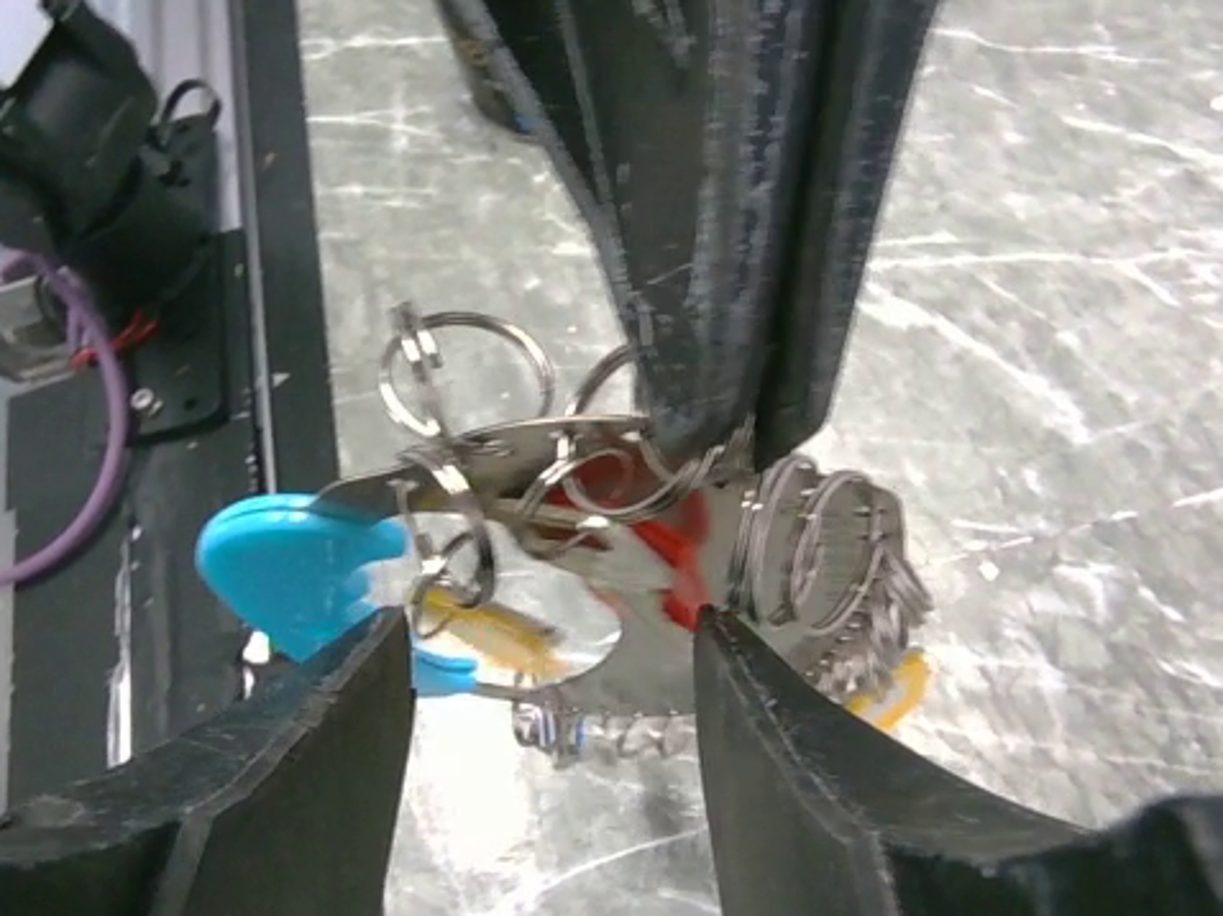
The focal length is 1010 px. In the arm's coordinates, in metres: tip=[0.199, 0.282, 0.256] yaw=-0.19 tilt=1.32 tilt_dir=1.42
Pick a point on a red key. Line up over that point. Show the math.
Red key: pixel (684, 579)
Where the gripper would land: (548, 629)
Offset right in the image ≈ 0.021 m
Offset up in the image ≈ 0.002 m
Image right, in the arm's axes = (cos(yaw), sin(yaw)) = (cos(-0.19), sin(-0.19)) = (0.982, -0.189)
Image up, in the arm's axes = (-sin(yaw), cos(yaw)) = (0.189, 0.982)
Move = offset right * image right + offset up * image up = 0.021 * (0.982, -0.189) + 0.002 * (0.189, 0.982) = (0.021, -0.002) m
Goal = tip + move = (0.199, 0.282) + (0.021, -0.002) = (0.220, 0.280) m
Length of the move = sqrt(0.021^2 + (-0.002)^2) = 0.021 m
Lined up to begin with (within 0.02 m)? 0.021 >= 0.02, so no
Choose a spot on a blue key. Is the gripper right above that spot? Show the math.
Blue key: pixel (285, 566)
Where the gripper would land: (548, 629)
Offset right in the image ≈ -0.038 m
Offset up in the image ≈ 0.008 m
Image right, in the arm's axes = (cos(yaw), sin(yaw)) = (cos(-0.19), sin(-0.19)) = (0.982, -0.189)
Image up, in the arm's axes = (-sin(yaw), cos(yaw)) = (0.189, 0.982)
Move = offset right * image right + offset up * image up = -0.038 * (0.982, -0.189) + 0.008 * (0.189, 0.982) = (-0.036, 0.015) m
Goal = tip + move = (0.199, 0.282) + (-0.036, 0.015) = (0.163, 0.297) m
Length of the move = sqrt((-0.036)^2 + 0.015^2) = 0.039 m
Lined up (within 0.02 m)? 0.039 >= 0.02, so no
